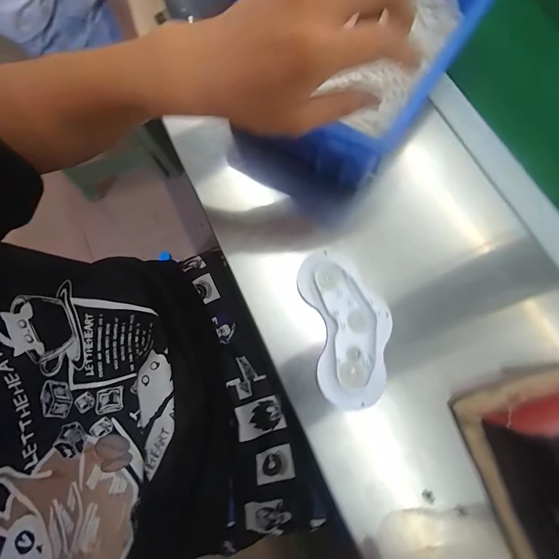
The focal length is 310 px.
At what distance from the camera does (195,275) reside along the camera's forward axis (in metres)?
0.431

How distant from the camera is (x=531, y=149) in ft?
1.673

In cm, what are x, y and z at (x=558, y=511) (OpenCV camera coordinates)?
(19.1, 15.9, 21.9)

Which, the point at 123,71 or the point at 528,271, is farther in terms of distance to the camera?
the point at 528,271

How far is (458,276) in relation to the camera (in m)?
1.134

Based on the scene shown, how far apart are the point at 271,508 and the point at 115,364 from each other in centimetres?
25.6

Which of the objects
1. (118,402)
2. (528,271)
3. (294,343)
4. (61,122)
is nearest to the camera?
(61,122)

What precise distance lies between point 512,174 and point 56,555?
529 mm

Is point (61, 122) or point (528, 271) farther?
point (528, 271)

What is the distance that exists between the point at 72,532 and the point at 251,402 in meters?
0.204

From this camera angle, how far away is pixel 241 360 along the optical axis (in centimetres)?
42.2

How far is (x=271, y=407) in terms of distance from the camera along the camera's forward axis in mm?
416

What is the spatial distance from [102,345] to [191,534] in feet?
0.824

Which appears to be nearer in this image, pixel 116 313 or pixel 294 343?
pixel 116 313

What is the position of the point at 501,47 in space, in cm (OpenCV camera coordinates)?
(32.7, -34.2, 45.3)

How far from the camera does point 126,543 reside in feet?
0.905

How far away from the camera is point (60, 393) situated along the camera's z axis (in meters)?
0.284

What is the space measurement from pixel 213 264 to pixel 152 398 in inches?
7.21

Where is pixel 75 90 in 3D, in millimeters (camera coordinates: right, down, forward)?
(-161, -149, 244)

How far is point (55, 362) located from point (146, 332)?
0.087 meters

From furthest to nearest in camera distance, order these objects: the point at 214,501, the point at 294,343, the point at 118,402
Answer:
the point at 294,343 → the point at 214,501 → the point at 118,402

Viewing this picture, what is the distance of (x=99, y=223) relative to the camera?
3.922 ft

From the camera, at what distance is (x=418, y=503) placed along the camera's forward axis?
37.8 centimetres
